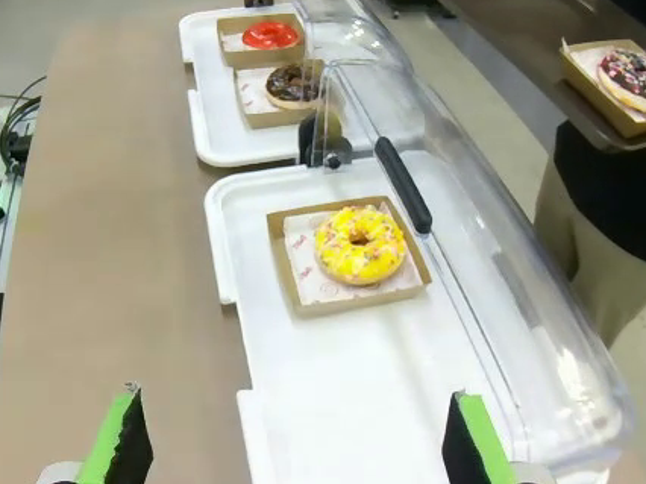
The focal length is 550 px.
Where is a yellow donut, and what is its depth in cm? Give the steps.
Location: (360, 243)
Edges: (316, 245), (405, 245)
Size in pixels = 405 - 316 = 89 px
Real size: about 9.3 cm
Depth = focal length * real size / size in pixels = 550 * 9.3 / 89 = 57.5 cm
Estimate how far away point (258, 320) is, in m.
0.529
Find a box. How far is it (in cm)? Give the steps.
Location: (373, 296)
Edges: (276, 268), (416, 241)
Size in pixels = sqrt((416 - 276)^2 + (268 - 241)^2) = 143 px
Real size: about 15.1 cm
Depth = focal length * real size / size in pixels = 550 * 15.1 / 143 = 58.1 cm
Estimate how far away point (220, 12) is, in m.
0.964
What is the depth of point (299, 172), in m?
0.648
